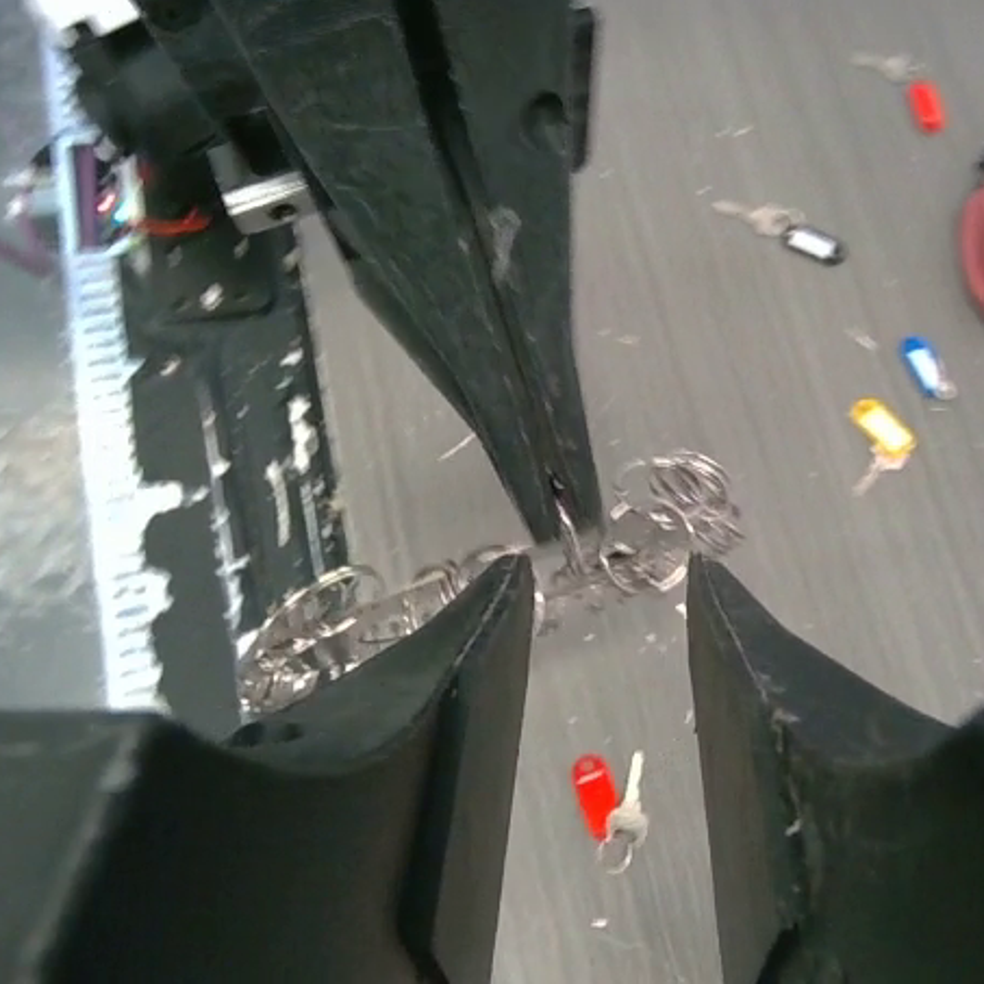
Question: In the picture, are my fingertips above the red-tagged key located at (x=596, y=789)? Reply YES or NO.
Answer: YES

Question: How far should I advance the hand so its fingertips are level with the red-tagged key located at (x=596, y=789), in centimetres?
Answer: 9.3

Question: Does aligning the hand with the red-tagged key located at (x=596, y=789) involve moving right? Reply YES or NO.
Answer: NO

